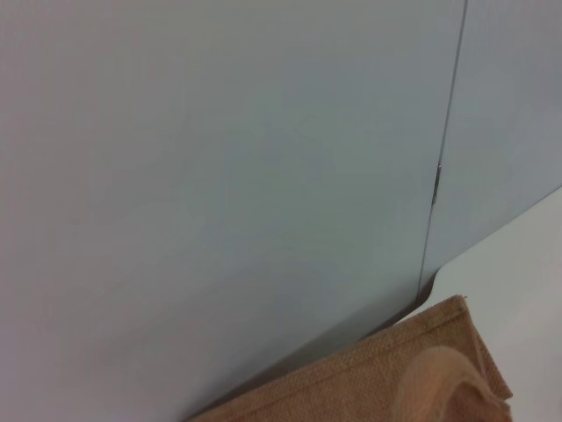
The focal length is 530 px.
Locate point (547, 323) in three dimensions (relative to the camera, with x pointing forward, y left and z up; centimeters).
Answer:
(53.5, -26.9, -10.9)

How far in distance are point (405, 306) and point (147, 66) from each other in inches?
16.78

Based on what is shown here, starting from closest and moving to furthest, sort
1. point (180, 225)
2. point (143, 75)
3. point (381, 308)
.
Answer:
point (143, 75)
point (180, 225)
point (381, 308)

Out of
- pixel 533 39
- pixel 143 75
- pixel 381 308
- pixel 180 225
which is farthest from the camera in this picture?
pixel 381 308

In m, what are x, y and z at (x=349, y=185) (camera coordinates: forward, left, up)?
(0.415, -0.057, 0.021)

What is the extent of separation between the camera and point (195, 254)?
0.355 metres

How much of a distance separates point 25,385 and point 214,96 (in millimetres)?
209

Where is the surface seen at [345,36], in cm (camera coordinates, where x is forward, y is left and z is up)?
(33.1, -4.3, 10.9)

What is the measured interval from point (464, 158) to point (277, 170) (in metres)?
0.222

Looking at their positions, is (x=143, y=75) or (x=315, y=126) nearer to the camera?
(x=143, y=75)

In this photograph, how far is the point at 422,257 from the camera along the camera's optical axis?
21.92 inches

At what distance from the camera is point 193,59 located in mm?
278

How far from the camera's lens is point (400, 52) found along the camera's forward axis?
0.368 metres

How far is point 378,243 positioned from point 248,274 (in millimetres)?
146

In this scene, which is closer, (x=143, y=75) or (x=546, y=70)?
(x=143, y=75)

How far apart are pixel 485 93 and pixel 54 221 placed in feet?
1.174

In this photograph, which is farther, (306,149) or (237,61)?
(306,149)

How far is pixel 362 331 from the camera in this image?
1.855ft

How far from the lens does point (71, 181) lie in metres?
0.275

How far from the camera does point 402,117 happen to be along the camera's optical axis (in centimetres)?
40.8

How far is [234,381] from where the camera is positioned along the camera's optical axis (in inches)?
18.46

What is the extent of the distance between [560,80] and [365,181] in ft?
0.821

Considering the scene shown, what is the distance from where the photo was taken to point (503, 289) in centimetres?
57.0
